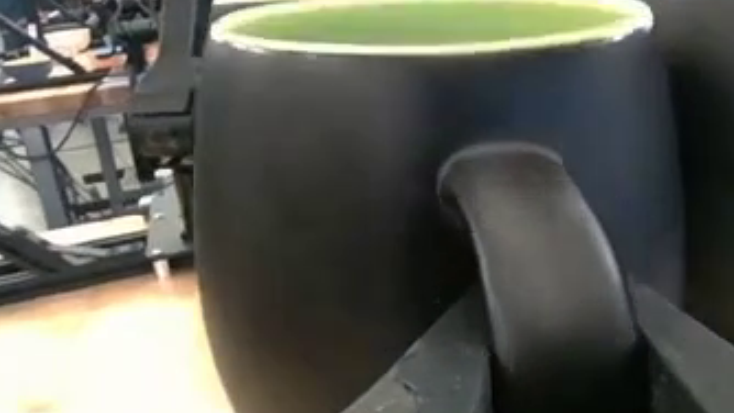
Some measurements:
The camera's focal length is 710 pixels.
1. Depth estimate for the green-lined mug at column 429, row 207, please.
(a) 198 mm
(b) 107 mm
(b)
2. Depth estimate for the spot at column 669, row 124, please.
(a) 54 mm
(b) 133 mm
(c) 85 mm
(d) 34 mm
(b)
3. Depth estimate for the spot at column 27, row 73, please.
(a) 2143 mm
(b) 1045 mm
(a)
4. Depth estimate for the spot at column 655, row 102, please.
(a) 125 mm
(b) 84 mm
(a)
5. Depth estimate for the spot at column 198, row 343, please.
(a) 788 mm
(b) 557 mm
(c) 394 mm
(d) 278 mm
(b)
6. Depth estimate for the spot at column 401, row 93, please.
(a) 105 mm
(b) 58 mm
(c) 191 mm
(a)
